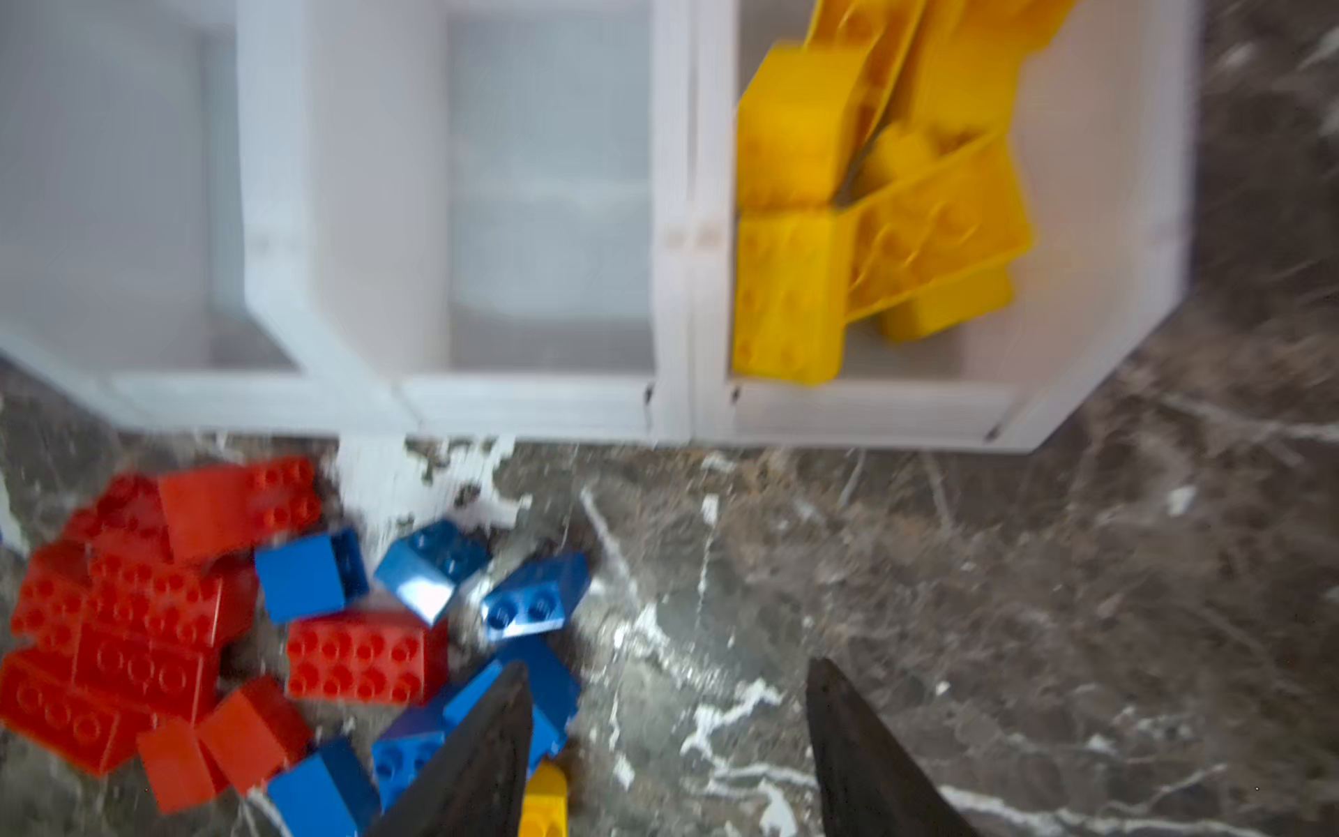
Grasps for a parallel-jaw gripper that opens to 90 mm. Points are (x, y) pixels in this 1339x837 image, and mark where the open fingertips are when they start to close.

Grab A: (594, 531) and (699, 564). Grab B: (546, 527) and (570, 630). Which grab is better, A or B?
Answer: B

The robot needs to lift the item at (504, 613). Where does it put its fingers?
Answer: [[470, 575], [627, 588]]

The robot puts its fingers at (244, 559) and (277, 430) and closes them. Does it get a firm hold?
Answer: Yes

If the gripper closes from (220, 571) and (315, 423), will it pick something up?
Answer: No

